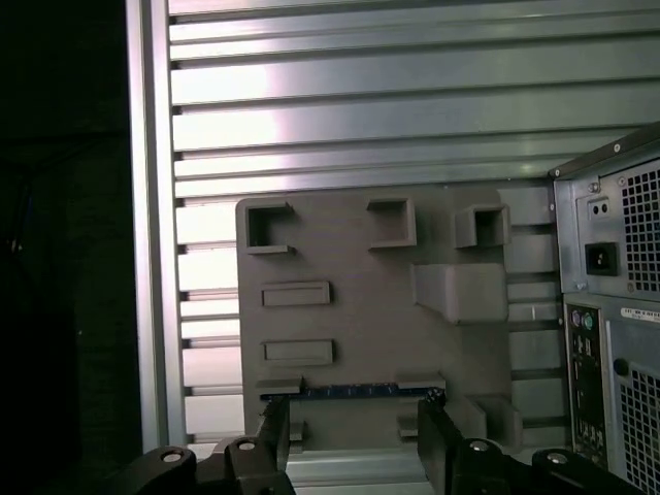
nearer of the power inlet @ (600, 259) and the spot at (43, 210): the power inlet @ (600, 259)
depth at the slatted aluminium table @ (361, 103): 35 centimetres
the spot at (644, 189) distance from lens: 25 centimetres
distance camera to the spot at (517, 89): 34 centimetres
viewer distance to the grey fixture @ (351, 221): 34 centimetres
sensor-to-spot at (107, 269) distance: 117 centimetres
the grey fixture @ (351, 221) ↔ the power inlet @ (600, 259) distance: 19 centimetres
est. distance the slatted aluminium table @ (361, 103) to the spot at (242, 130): 10 centimetres
